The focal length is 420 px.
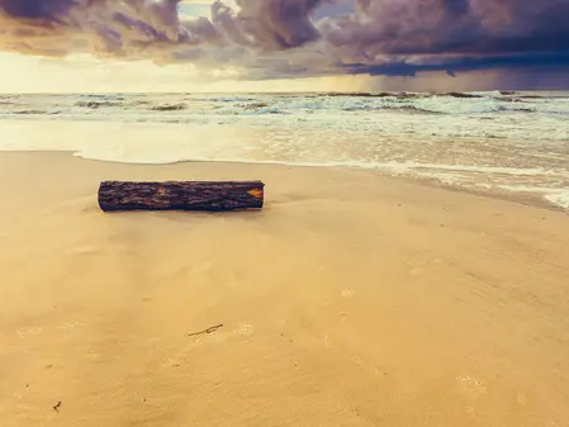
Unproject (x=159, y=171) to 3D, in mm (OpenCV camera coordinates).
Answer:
(-2220, -741, 7425)

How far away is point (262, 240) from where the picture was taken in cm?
412

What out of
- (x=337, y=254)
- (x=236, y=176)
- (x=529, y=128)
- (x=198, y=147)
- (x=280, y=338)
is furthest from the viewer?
(x=529, y=128)

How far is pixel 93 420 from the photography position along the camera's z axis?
6.42ft

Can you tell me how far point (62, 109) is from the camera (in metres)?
31.1

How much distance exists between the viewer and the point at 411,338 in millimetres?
2536

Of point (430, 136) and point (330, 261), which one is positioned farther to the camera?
point (430, 136)

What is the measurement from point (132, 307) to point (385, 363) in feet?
5.67

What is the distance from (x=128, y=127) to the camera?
17272 millimetres

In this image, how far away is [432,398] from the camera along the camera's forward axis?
6.80 feet

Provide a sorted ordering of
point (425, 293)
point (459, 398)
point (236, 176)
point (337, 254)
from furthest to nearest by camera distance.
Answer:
point (236, 176), point (337, 254), point (425, 293), point (459, 398)

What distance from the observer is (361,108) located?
29318mm

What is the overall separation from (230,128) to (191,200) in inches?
477

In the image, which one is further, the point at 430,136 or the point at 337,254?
the point at 430,136

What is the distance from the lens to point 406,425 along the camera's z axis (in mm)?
1920

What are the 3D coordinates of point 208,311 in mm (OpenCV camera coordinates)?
(-514, 660, 2829)

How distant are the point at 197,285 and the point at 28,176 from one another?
5.41 metres

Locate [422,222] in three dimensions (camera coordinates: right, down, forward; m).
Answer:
(1.55, 0.10, 4.65)

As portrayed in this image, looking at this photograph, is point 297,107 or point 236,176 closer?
point 236,176

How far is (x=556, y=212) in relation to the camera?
5094 mm

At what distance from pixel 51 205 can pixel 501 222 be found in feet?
17.8

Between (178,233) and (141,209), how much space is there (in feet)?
3.33

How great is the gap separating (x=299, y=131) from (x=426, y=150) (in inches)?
236
